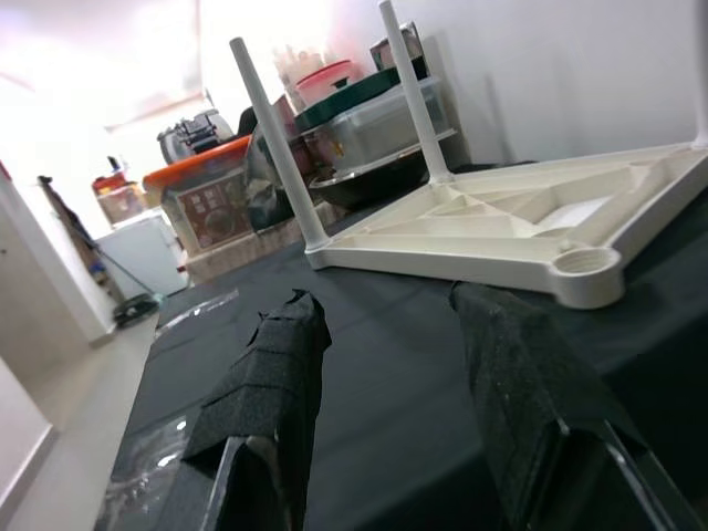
depth offset the point at (x=571, y=152) relative to the point at (x=454, y=457) - 53.8cm
the point at (x=436, y=278)-to-point at (x=344, y=250) depth gap - 14.7cm
lens-to-point at (x=493, y=179) distance - 76.9cm
measured distance the point at (x=454, y=457) to the point at (x=211, y=360) - 37.8cm
